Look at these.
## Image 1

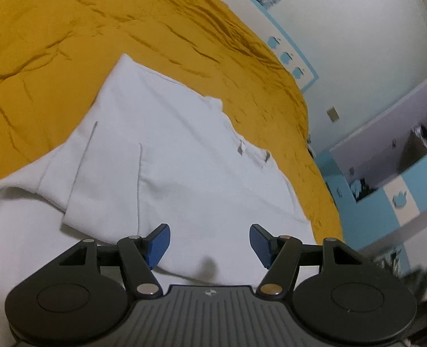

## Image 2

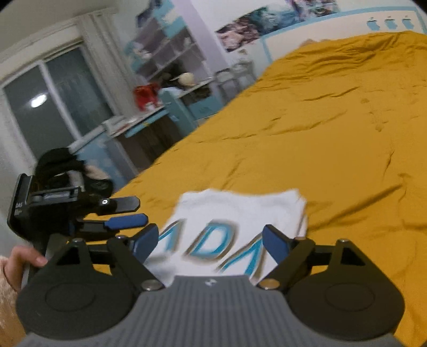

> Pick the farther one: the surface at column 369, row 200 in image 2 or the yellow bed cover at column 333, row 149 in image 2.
the yellow bed cover at column 333, row 149 in image 2
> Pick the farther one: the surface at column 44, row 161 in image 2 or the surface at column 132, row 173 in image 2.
the surface at column 132, row 173 in image 2
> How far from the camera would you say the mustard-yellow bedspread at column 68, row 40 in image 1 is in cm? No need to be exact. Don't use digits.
nineteen centimetres
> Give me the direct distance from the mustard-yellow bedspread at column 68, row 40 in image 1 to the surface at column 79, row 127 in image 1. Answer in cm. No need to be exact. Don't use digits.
sixteen centimetres
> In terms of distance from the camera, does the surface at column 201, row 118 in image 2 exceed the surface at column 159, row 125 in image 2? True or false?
false
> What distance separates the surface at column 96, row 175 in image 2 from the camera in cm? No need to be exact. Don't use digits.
one hundred eighty-two centimetres
